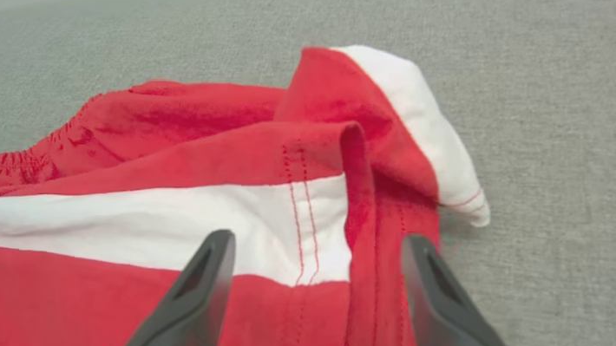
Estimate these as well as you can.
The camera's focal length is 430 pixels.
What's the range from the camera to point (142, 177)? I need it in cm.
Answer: ~18.0cm
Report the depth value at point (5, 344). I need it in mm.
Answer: ~181mm
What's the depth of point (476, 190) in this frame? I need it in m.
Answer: ~0.159m
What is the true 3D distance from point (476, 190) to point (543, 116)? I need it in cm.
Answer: ~7.9cm
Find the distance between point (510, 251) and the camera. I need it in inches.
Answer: ~6.6in
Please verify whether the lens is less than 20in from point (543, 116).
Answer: yes
